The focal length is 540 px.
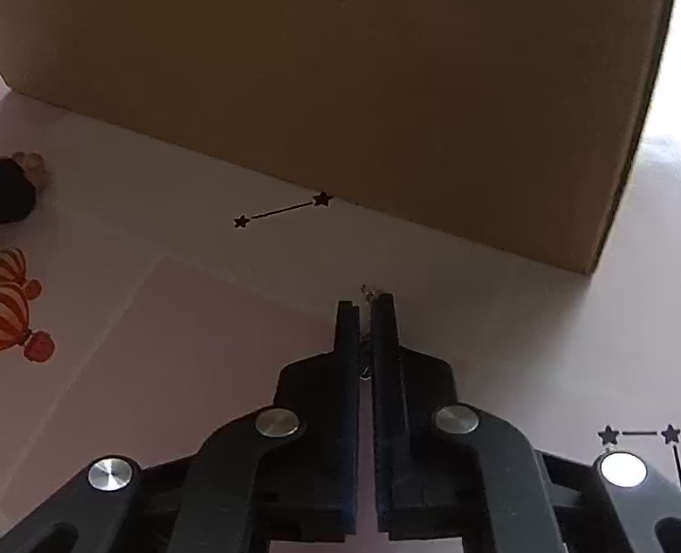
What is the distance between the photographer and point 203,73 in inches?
5.40

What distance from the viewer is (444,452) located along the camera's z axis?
0.256 feet

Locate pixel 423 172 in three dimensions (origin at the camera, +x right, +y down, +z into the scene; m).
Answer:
(0.020, -0.025, 0.127)

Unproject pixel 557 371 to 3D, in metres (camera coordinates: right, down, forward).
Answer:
(0.050, 0.024, 0.117)

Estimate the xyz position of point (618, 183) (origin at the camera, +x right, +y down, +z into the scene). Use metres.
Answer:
(0.057, -0.017, 0.099)

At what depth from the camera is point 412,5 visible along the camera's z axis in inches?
3.40

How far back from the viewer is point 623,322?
4.72 inches

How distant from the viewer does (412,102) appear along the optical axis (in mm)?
108

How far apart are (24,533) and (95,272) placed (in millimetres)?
113

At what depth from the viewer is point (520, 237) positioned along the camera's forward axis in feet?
0.43

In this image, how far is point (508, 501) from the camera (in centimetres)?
6.4

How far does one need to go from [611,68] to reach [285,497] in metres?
0.09

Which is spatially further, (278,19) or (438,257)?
(438,257)

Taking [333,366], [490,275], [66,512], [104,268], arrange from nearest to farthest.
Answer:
1. [66,512]
2. [333,366]
3. [490,275]
4. [104,268]

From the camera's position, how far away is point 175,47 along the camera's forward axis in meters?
0.13

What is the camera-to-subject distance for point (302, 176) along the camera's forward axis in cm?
15.9

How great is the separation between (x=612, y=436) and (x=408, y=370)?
5.3 centimetres

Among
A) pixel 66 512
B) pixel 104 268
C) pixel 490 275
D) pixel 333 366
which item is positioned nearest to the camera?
pixel 66 512

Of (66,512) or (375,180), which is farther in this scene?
(375,180)

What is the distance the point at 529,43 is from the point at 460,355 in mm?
73

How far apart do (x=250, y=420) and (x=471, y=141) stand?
0.07 metres

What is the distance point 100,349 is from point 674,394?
0.15 meters
